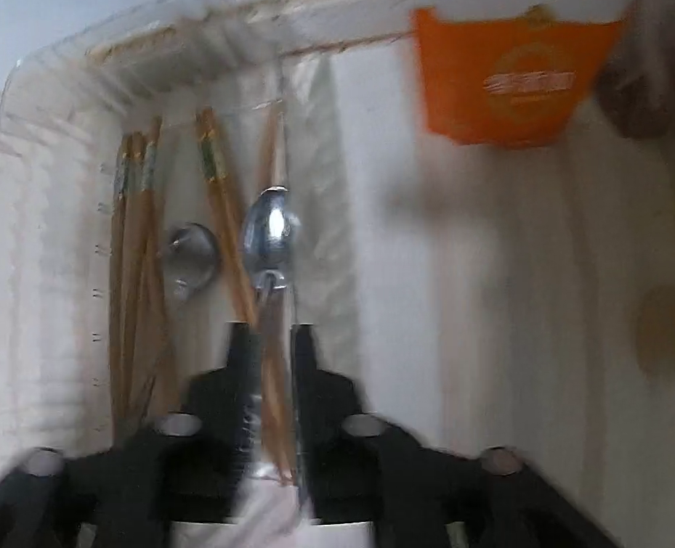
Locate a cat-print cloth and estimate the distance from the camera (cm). Not found
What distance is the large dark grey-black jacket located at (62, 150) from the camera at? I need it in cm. Not in frame
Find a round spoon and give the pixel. (191, 261)
